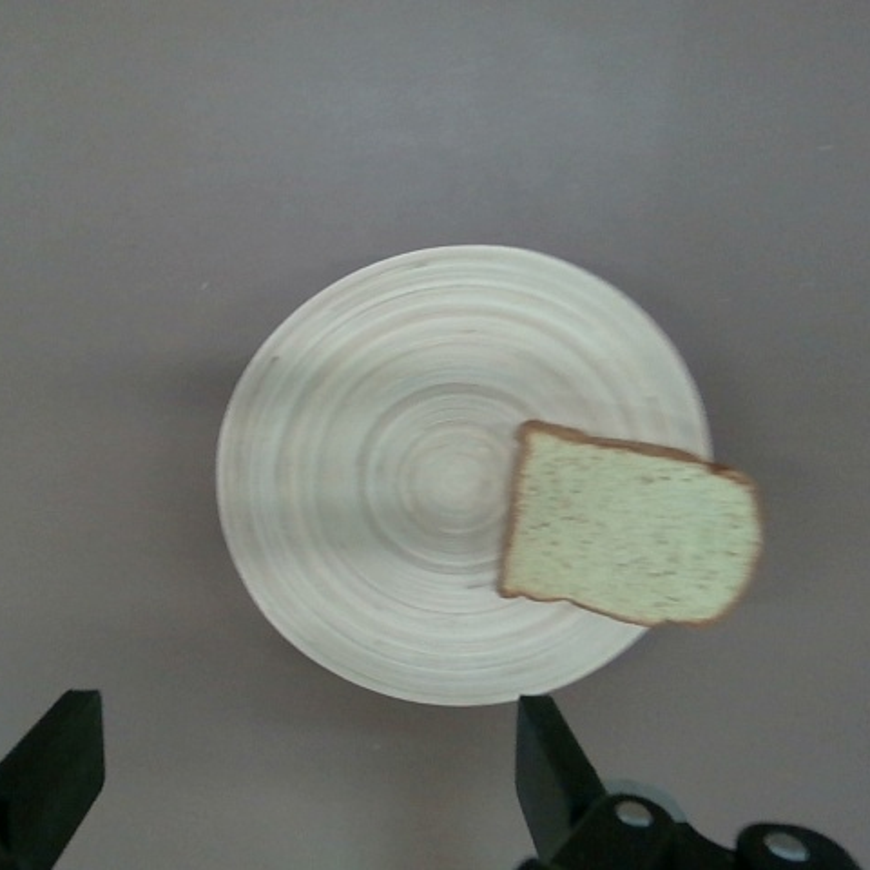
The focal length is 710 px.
In the camera picture, the jaws need to travel toward the plate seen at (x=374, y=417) by going up.
Ignoring sideways offset, the plate is ahead of the fingertips along the gripper's axis by 286 millimeters.
The separation between the fingertips and the bread measures 308 millimeters.
